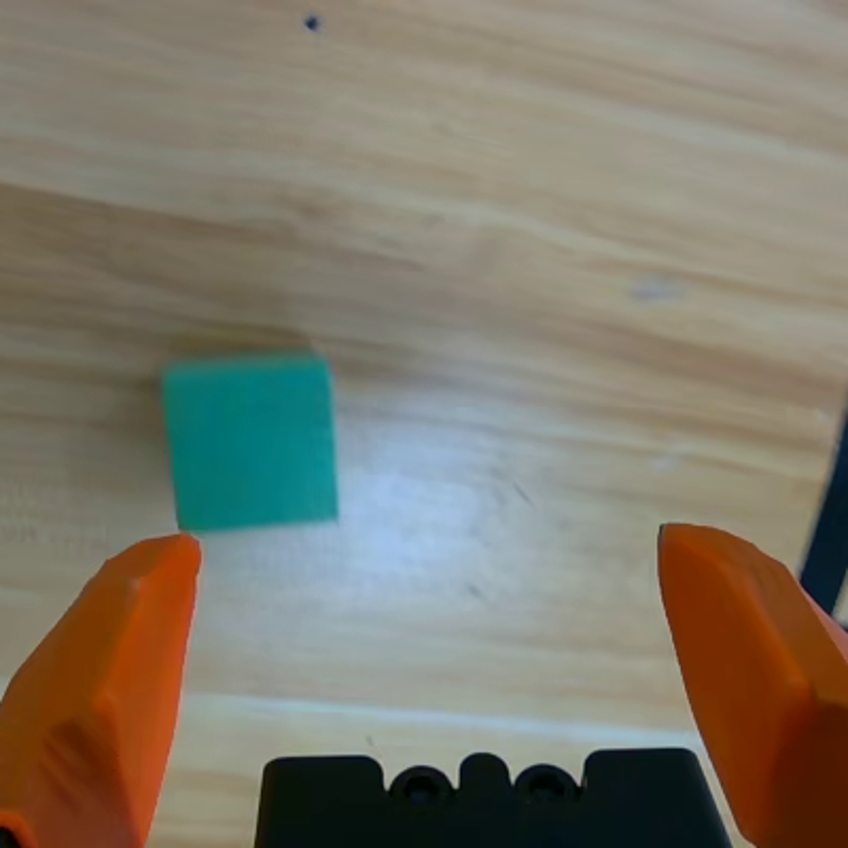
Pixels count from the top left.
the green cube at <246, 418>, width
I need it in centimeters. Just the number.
3.9
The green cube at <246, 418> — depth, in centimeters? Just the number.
20.0
